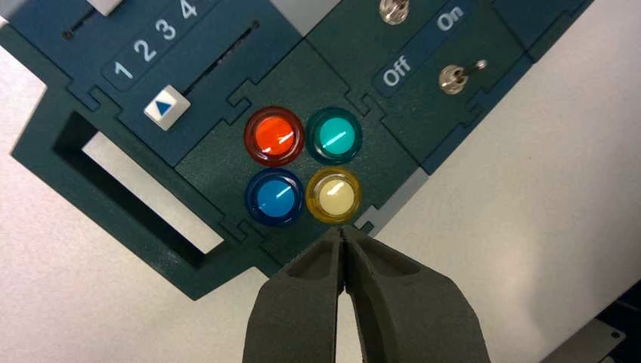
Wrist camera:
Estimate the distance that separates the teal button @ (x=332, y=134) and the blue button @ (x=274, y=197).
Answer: ~4.6 centimeters
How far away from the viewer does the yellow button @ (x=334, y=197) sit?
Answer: ~18.1 centimeters
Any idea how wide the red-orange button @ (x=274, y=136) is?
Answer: ~3.2 centimeters
